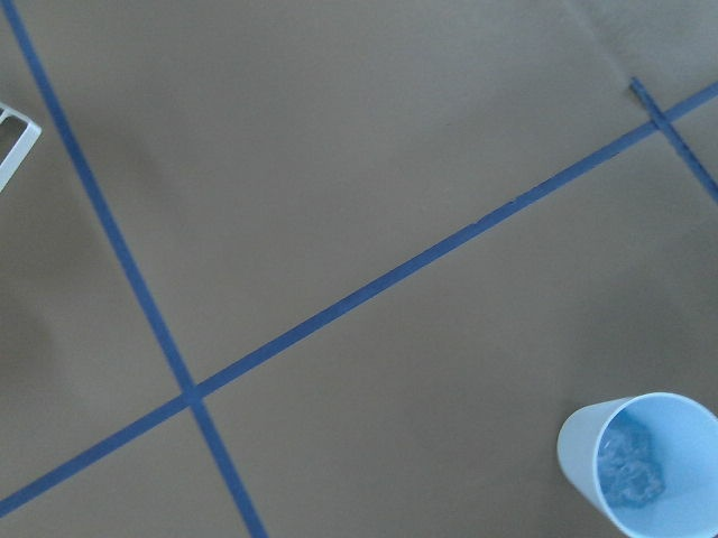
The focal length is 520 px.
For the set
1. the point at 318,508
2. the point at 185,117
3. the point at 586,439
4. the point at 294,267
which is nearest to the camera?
the point at 586,439

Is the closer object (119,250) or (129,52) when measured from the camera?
(119,250)

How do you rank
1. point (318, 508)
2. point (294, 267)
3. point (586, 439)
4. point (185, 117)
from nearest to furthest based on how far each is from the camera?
point (586, 439) → point (318, 508) → point (294, 267) → point (185, 117)

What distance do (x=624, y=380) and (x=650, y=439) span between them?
49 mm

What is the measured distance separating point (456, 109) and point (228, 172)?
0.597 ft

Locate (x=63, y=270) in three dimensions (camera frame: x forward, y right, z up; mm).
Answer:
(382, -217, 1)

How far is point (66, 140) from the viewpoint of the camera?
40.3 centimetres

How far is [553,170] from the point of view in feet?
1.294

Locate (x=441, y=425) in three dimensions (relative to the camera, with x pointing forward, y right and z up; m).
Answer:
(0.357, 0.056, -0.105)

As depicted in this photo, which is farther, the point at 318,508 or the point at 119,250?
the point at 119,250

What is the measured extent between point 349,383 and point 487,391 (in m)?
0.096

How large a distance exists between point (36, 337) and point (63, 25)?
0.837ft

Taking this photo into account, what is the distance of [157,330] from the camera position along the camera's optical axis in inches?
14.66

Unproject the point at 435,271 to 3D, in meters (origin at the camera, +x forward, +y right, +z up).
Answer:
(0.379, 0.055, 0.000)

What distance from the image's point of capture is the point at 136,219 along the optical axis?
1.279ft

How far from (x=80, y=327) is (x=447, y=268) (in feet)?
0.877

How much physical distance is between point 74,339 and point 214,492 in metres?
0.148

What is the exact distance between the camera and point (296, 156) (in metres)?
0.399

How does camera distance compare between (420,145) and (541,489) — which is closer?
(541,489)

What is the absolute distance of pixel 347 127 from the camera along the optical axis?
0.403m

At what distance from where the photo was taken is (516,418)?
1.171ft

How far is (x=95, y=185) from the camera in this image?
395 millimetres

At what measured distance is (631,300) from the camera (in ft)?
1.224
